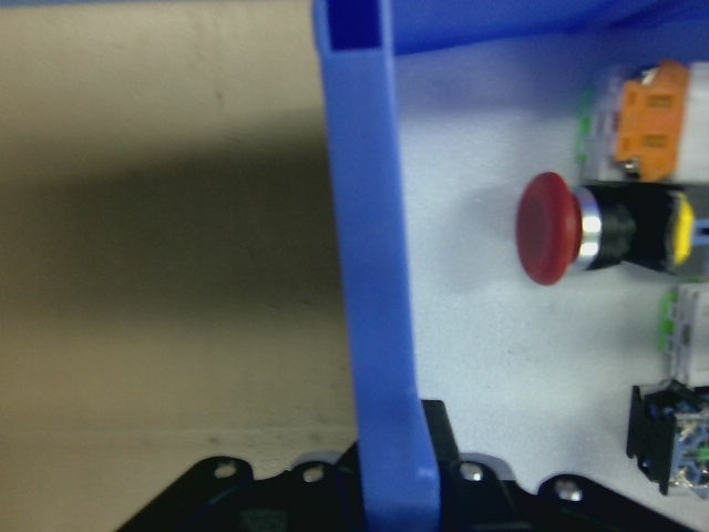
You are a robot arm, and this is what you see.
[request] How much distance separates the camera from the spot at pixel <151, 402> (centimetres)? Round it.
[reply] Looks like 26 centimetres.
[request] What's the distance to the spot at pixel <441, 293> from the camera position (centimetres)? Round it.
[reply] It's about 19 centimetres away.
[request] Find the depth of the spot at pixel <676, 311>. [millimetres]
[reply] Looks like 186 millimetres.
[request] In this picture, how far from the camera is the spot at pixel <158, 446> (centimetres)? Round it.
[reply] Estimated at 26 centimetres.
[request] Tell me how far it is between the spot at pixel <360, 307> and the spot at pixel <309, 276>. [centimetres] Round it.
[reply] Around 16 centimetres.
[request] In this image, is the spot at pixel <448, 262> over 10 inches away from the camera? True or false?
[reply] False
